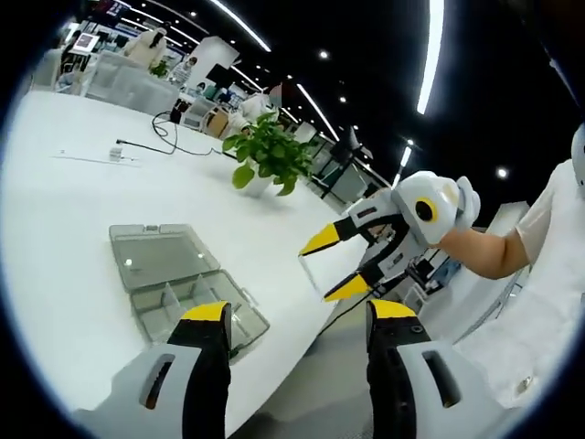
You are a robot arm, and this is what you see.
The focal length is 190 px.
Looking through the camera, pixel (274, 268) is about 0.464 m away.
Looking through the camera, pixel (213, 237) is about 0.399 m away.
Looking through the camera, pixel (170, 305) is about 0.202 m away.
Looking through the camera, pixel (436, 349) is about 0.049 m away.
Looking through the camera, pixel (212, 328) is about 0.073 m away.
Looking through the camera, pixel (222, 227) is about 0.456 m away.
